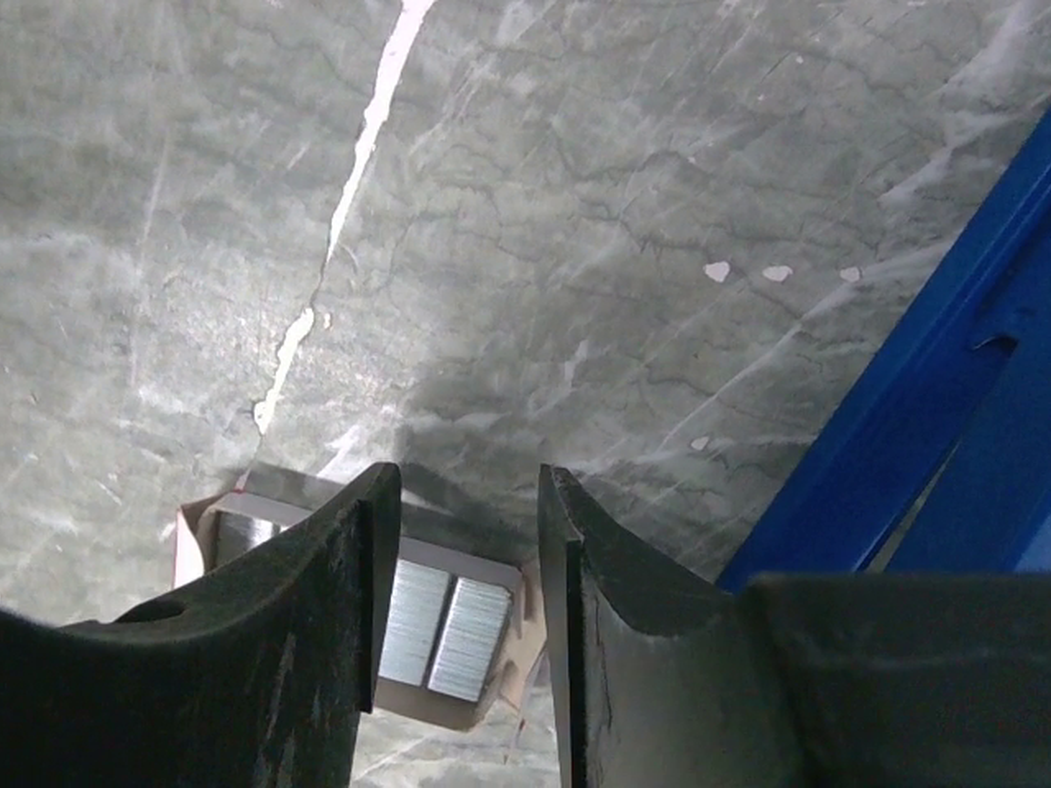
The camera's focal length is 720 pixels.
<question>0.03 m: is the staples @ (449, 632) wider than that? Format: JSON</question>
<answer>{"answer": false}</answer>
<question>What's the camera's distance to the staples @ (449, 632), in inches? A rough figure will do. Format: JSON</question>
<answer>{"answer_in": 6}</answer>
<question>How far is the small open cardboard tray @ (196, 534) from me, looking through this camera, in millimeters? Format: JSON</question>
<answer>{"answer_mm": 154}</answer>
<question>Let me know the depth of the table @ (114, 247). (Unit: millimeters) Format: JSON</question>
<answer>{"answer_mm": 144}</answer>
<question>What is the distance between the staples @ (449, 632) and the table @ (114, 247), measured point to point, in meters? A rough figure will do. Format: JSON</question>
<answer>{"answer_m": 0.11}</answer>
